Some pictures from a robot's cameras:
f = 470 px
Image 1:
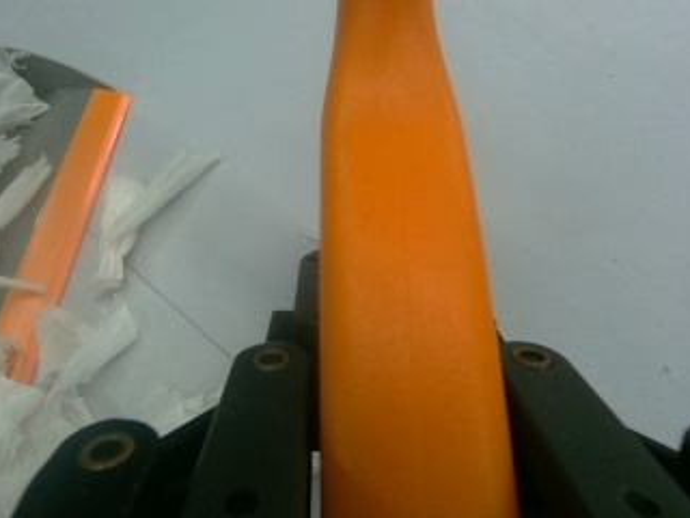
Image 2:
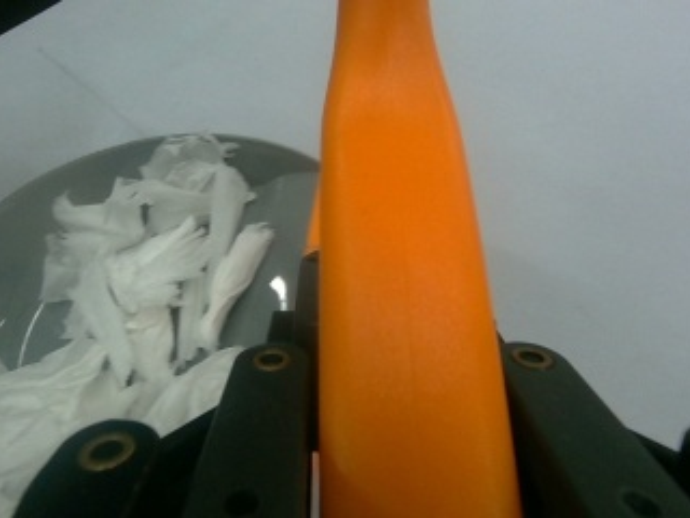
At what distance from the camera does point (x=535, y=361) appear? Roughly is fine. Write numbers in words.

Eighty millimetres.

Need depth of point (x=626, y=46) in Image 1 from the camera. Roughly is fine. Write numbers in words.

Two hundred twenty-one millimetres.

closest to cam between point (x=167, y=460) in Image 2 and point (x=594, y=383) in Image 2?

Point (x=167, y=460) in Image 2.

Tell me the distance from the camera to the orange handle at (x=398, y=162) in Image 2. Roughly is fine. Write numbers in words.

Eighty-four millimetres.

